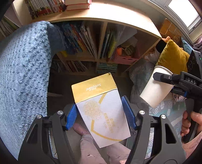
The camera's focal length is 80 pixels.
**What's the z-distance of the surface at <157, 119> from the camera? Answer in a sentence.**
It's 2.5 inches away.

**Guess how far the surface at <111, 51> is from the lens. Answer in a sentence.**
It's 17.0 inches away.

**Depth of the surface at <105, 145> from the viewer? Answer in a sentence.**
That's 3.7 inches.

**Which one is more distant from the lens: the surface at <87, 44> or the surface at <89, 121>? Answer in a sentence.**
The surface at <87, 44> is more distant.

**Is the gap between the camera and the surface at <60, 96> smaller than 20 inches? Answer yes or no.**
No.

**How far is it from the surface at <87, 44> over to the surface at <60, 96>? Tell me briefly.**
About 22.1 inches, straight-line.

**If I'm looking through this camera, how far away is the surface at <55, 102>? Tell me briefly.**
Roughly 29.1 inches.

